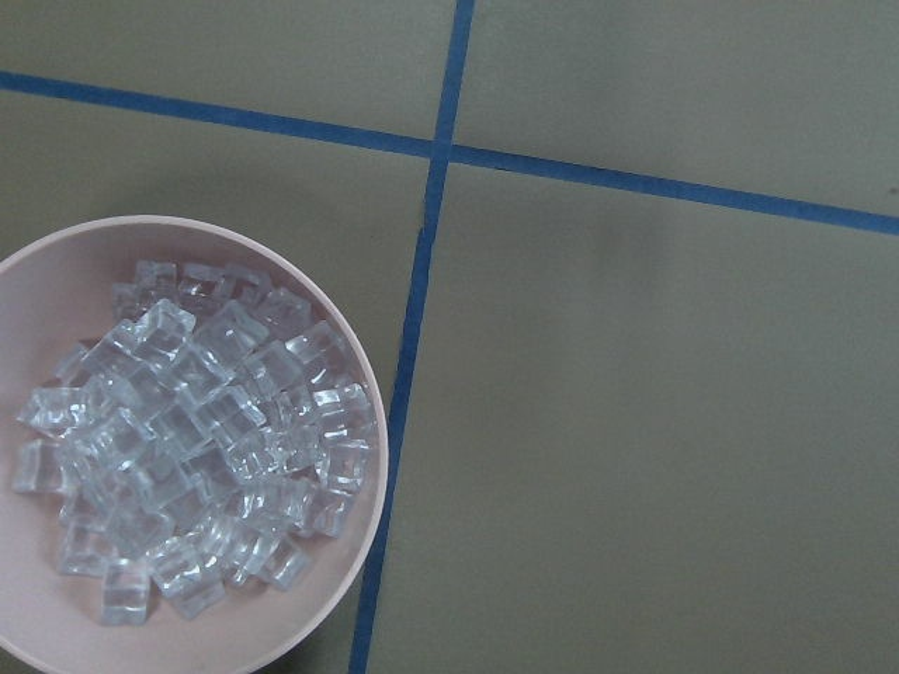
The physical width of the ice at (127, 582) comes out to 2 centimetres.
